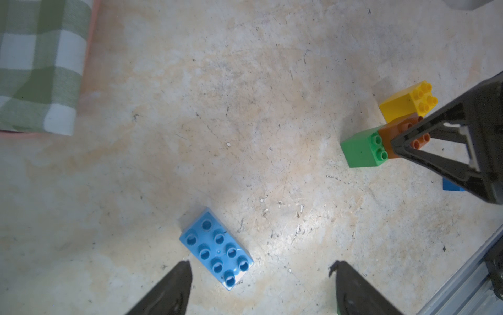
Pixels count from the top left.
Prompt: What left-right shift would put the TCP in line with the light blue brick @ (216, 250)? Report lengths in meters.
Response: left 0.035 m

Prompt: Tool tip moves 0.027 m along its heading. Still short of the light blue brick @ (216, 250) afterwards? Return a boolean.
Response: true

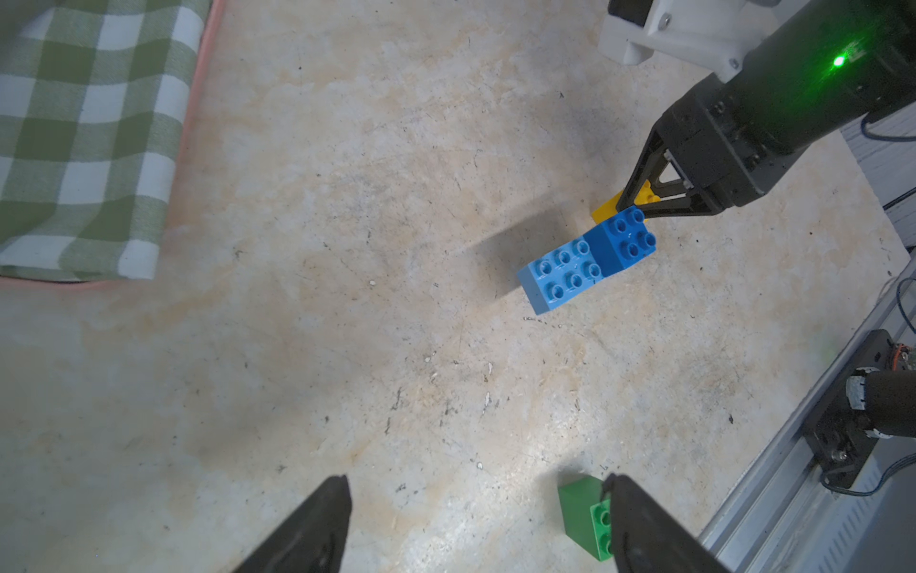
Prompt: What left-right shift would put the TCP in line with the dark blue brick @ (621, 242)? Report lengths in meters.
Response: right 0.098 m

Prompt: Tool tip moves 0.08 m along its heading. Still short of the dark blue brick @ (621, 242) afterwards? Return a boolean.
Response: true

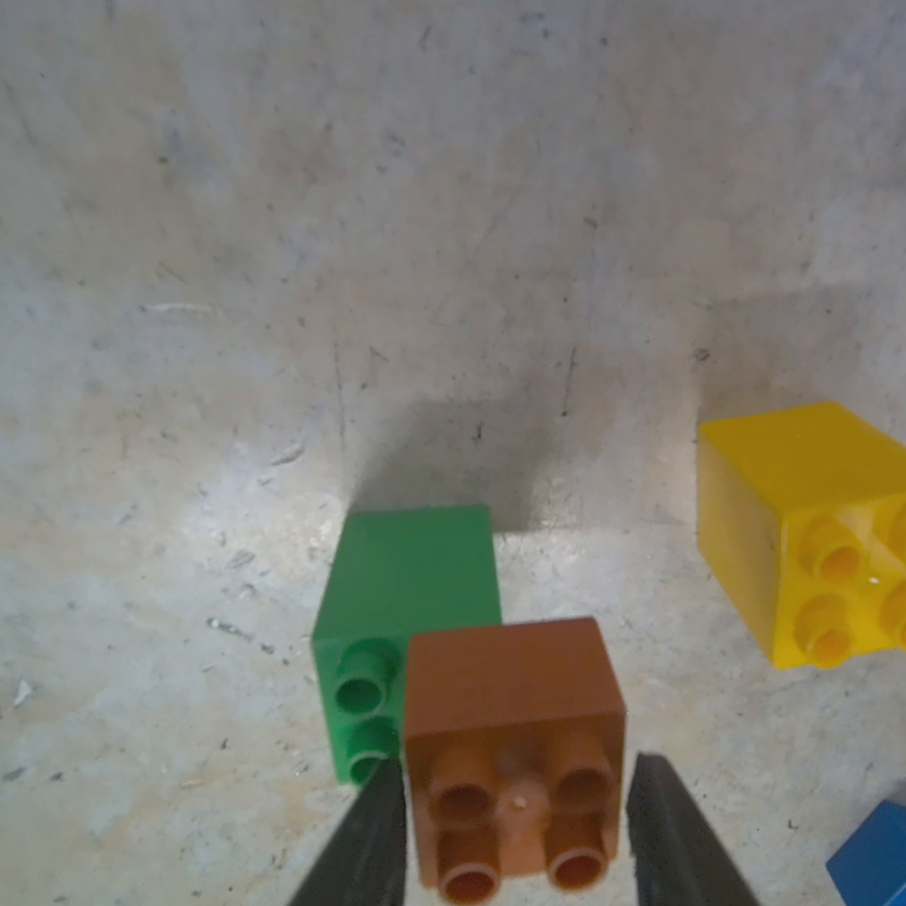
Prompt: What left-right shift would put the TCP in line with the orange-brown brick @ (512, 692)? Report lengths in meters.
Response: left 0.003 m

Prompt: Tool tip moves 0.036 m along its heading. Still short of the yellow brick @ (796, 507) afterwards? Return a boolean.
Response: false

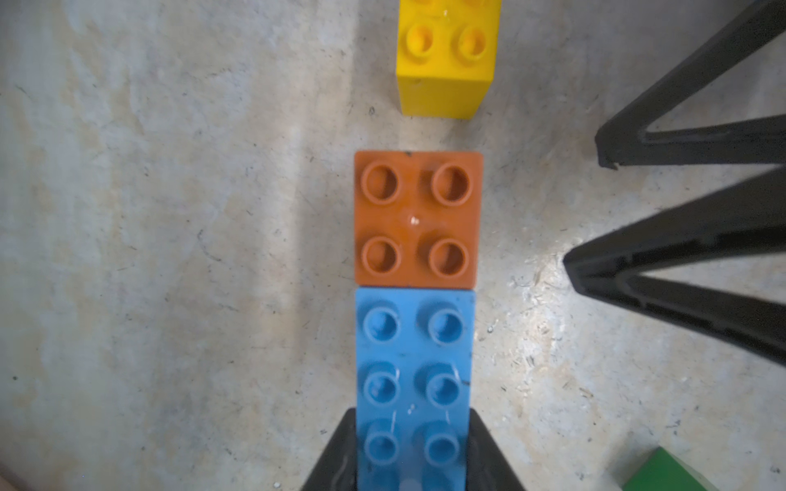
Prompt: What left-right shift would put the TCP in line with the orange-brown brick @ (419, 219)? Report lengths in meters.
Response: right 0.004 m

